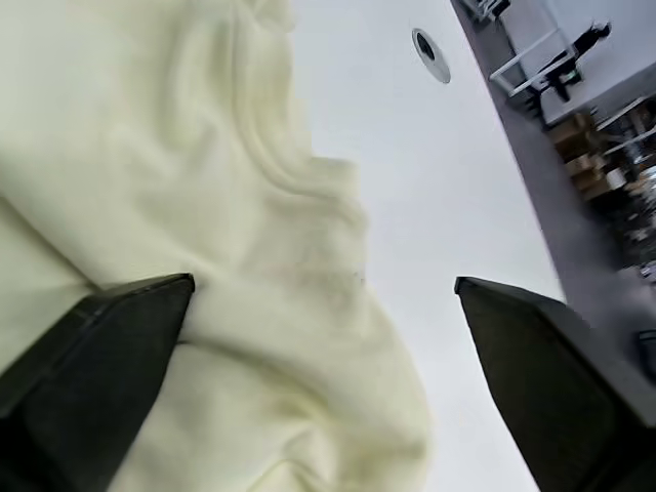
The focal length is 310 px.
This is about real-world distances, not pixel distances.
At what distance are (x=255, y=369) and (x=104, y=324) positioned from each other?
0.140 ft

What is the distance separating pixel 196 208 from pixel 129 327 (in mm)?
47

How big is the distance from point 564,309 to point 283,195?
0.10 m

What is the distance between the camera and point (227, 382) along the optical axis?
0.09 metres

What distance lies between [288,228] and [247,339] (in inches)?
1.84

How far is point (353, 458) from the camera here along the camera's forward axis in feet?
0.33

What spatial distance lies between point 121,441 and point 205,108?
0.11 m

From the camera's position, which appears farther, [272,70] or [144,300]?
[272,70]

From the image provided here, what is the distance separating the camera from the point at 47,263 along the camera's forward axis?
7.9 centimetres

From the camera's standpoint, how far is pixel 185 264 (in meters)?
0.09

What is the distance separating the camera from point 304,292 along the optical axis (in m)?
0.11

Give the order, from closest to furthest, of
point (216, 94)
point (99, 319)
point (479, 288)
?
point (99, 319)
point (479, 288)
point (216, 94)

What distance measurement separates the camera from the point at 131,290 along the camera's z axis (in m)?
0.07

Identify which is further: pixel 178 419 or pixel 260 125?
pixel 260 125

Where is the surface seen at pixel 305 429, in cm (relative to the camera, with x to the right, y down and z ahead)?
(-0.6, 4.9, 9.2)

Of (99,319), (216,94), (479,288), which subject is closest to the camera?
(99,319)

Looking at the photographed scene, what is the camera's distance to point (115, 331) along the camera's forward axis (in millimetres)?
64

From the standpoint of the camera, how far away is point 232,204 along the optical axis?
111 mm

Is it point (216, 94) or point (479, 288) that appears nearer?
point (479, 288)

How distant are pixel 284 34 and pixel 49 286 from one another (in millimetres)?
152

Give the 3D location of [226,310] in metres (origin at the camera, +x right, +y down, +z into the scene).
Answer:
(-0.030, 0.014, 0.093)

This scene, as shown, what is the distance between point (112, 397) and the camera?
0.210 feet

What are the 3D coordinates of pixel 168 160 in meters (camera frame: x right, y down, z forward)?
(-0.053, -0.035, 0.105)
